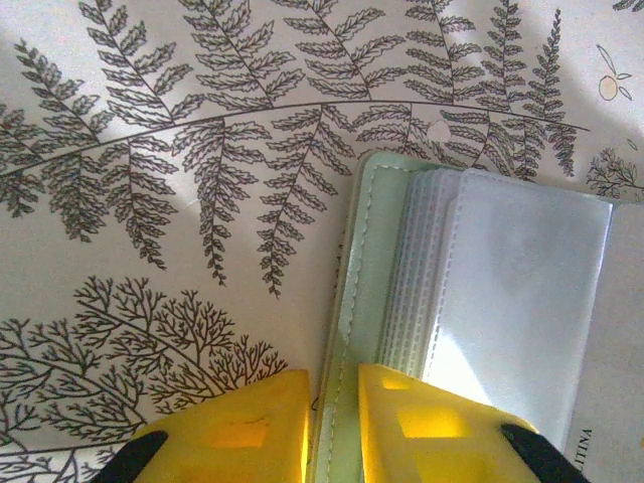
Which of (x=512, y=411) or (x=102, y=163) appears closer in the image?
(x=102, y=163)

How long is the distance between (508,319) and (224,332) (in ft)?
0.225

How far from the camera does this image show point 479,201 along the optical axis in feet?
0.292

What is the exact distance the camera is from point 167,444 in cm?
6.1

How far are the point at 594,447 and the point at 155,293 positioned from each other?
0.119 m

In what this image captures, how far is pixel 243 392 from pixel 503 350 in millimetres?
64

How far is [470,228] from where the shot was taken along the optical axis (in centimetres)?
8.9

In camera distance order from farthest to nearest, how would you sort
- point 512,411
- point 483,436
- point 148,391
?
point 512,411 → point 148,391 → point 483,436

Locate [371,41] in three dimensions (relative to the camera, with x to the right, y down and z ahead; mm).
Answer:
(11, -49, 95)

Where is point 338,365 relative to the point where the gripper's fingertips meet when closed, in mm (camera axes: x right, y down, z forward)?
(1, -5, 0)

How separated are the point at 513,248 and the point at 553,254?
0.013m

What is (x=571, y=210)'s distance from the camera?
0.099 meters

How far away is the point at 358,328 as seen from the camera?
9.4 centimetres

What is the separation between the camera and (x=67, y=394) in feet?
0.252

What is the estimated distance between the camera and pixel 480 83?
0.107 metres

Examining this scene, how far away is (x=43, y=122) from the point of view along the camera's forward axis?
0.239 ft

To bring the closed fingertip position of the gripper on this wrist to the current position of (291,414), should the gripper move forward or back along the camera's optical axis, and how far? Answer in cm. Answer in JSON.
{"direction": "back", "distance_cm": 2.5}

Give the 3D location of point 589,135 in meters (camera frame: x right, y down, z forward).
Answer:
(0.084, -0.034, 0.123)

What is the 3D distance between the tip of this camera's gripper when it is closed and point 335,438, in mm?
14

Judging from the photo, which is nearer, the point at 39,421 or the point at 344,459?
the point at 39,421

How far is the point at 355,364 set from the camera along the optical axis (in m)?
0.094

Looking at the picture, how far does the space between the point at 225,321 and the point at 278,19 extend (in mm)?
68

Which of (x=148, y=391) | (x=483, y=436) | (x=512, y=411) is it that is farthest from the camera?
(x=512, y=411)

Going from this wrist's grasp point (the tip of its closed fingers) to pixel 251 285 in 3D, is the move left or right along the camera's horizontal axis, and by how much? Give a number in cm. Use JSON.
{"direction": "left", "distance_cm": 1.9}

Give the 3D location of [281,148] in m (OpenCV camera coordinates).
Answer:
(-0.010, -0.021, 0.089)

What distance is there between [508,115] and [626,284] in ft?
0.181
